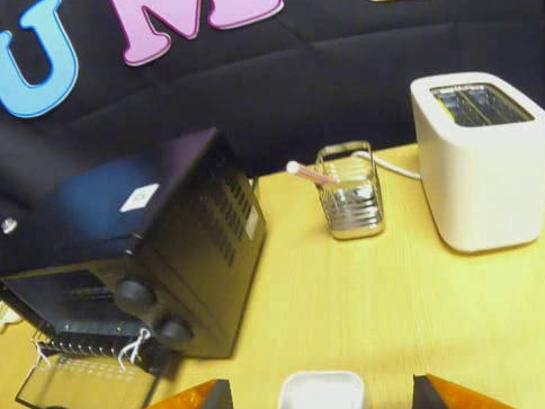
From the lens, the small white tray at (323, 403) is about 10.0 in away.
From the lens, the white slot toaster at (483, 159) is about 11.1 in away.
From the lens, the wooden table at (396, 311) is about 13.3 in away.
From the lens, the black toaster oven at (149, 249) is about 11.3 in away.
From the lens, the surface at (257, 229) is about 19.4 in away.
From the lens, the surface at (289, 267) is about 17.9 in away.
